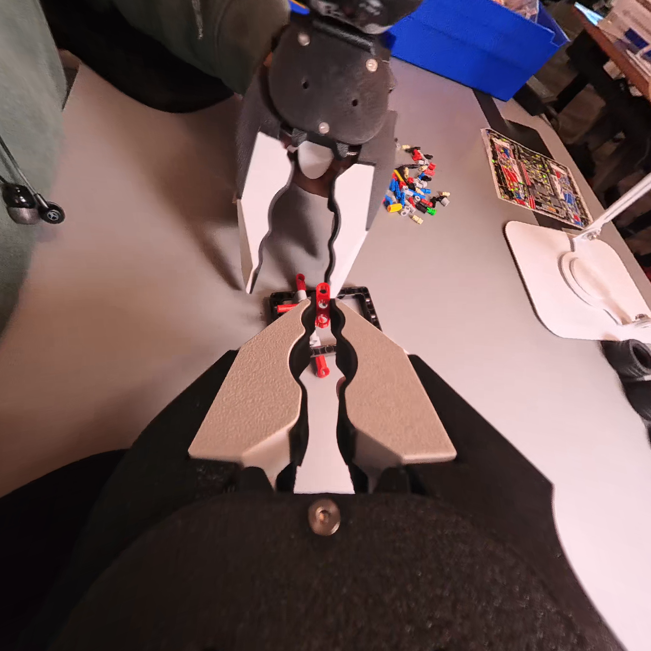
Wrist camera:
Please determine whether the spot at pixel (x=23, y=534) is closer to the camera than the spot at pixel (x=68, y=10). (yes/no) yes
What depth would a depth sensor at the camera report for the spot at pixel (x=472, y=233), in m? I'd say 0.338 m.
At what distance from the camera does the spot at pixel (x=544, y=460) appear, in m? It's roughly 0.240 m from the lens.
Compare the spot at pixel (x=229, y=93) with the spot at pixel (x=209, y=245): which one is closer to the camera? The spot at pixel (x=209, y=245) is in front.
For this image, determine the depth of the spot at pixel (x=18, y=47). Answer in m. Somewhere near 0.170 m.
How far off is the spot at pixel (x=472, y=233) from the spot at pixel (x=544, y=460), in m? That's roughly 0.252 m.
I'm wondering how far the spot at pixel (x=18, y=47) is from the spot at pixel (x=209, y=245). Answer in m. About 0.154 m.
